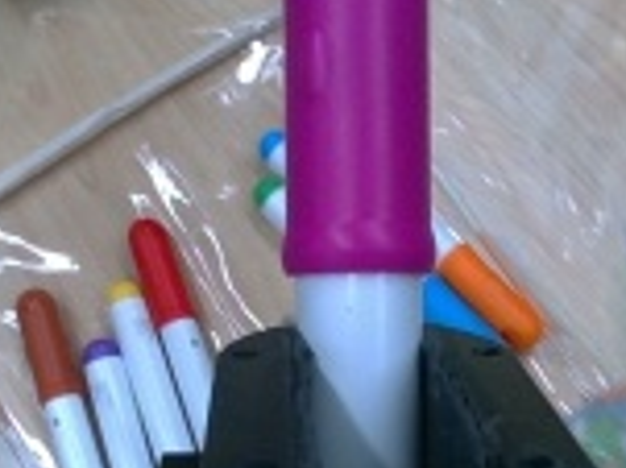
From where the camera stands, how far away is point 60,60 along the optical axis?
1.312 ft

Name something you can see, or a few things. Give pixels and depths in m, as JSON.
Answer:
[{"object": "purple marker", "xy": [358, 68], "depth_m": 0.105}]

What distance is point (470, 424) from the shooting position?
3.21 inches

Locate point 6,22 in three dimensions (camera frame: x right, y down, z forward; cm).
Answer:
(-13.6, -9.3, 40.8)

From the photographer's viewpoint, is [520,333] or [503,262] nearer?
[520,333]

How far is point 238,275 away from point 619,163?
16.2cm

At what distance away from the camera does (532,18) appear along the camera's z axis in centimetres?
40.4

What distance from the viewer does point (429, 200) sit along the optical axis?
11.0 centimetres

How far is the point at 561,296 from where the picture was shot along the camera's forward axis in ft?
1.161

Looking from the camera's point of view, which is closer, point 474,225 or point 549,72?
point 474,225

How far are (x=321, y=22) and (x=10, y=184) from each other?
29.2cm

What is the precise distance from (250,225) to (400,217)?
0.875 ft

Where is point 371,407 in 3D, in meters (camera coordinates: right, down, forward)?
(0.006, 0.019, 0.098)

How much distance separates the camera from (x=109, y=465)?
323 millimetres

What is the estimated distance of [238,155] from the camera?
38.0 centimetres

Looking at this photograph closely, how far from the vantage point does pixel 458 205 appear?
0.370m

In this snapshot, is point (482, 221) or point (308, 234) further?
point (482, 221)

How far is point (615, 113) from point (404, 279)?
310 mm
